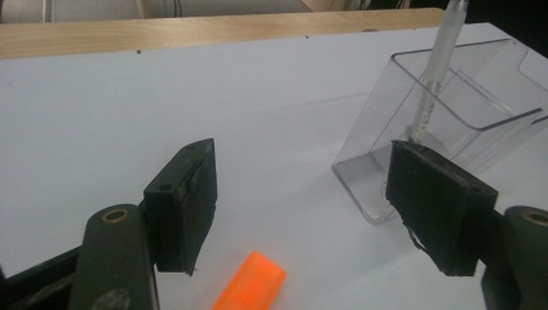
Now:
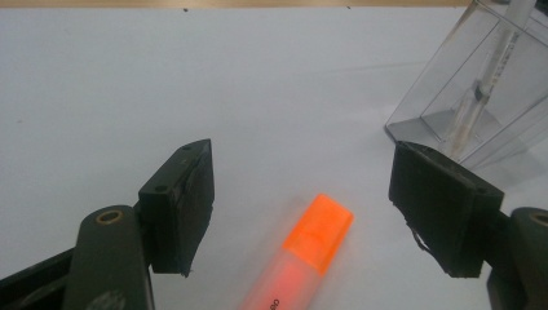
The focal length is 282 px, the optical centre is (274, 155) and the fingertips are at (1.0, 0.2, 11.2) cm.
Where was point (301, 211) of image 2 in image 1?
[237, 268]
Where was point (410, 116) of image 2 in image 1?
[359, 152]
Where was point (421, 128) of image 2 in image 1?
[370, 164]
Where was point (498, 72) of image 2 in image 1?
[425, 120]
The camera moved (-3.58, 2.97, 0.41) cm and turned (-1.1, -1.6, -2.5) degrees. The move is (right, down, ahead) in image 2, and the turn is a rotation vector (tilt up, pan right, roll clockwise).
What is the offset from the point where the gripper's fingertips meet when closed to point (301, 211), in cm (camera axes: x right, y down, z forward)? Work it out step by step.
Same point in image 1: (237, 268)
Lens distortion: small
Corrected for the turn = (237, 268) rotated by (1.1, 1.6, 2.5) degrees = (241, 260)
Disparity in x = 241 - 301 = -60 px
Pixels from centre = 241 - 274 = -33 px
Depth = (focal length * move right - pixels from centre * move ahead) / disparity = (282 * (-3.58) - (-33) * 0.41) / (-60) = (-1009.56 - (-13.53)) / (-60) = -996.03 / (-60) = 16.6 cm
Right of the camera = (x - centre x) * depth / focal length = (301 - 274) * 16.6 / 282 = 1.6 cm
Down from the camera = (y - centre y) * depth / focal length = (211 - 155) * 16.6 / 282 = 3.3 cm
Offset = (right, down, depth) - fingertips = (1.6, 3.3, 16.6) - (1.0, 0.2, 11.2) = (0.6, 3.1, 5.4) cm
Between the fingers? no
